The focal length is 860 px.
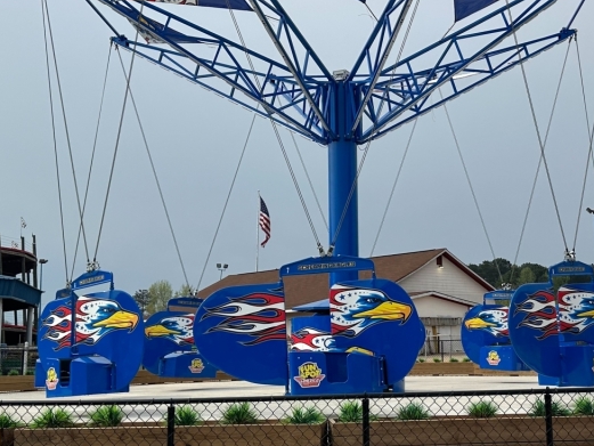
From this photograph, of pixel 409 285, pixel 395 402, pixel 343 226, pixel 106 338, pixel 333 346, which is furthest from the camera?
pixel 409 285

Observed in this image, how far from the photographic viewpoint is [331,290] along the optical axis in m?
14.6

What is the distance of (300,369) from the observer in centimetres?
1466

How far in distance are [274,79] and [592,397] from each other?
13.2m

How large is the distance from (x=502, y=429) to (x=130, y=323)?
11409 millimetres

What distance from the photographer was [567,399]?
40.3ft

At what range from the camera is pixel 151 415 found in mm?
10912

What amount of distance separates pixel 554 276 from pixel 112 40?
12767 mm

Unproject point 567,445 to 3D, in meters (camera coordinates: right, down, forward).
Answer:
(2.55, 2.11, 7.88)

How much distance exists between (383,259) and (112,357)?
29796 mm

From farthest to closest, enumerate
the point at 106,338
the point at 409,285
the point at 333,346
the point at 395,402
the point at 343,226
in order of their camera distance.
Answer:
the point at 409,285 → the point at 343,226 → the point at 106,338 → the point at 333,346 → the point at 395,402

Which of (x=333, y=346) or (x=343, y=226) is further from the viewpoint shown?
(x=343, y=226)

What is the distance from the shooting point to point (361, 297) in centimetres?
1452

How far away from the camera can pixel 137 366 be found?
18.6 m

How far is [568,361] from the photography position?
16.6m

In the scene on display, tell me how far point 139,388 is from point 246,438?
1684cm

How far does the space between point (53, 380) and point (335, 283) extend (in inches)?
263

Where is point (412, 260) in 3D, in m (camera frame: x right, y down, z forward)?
(5.87, 1.92, 43.15)

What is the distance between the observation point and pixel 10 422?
347 inches

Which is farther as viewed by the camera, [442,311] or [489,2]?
[442,311]

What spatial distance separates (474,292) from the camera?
149ft

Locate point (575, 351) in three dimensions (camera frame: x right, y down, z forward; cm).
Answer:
(553, 257, 1657)
